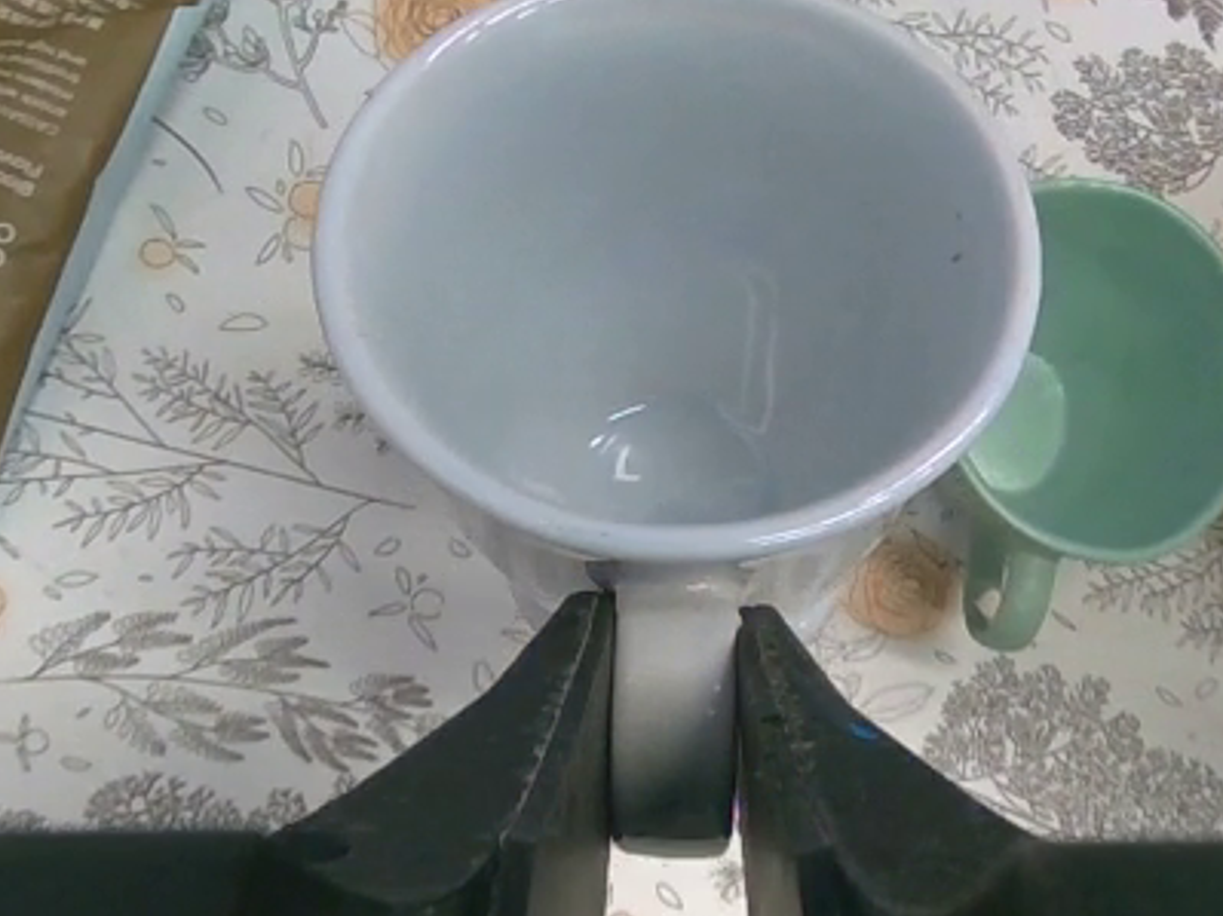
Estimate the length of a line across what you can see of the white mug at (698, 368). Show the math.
Physical size ≈ 8.0 cm
Endpoints: (457, 512), (1021, 177)
Apparent size = √((1021 - 457)² + (512 - 177)²) = 656 px
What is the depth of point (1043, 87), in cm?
36.9
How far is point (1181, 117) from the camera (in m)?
0.376
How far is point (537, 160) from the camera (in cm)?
16.5
